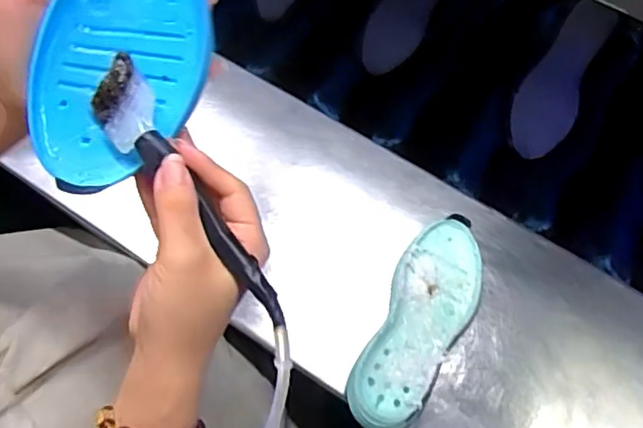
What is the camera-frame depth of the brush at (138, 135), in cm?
31.3
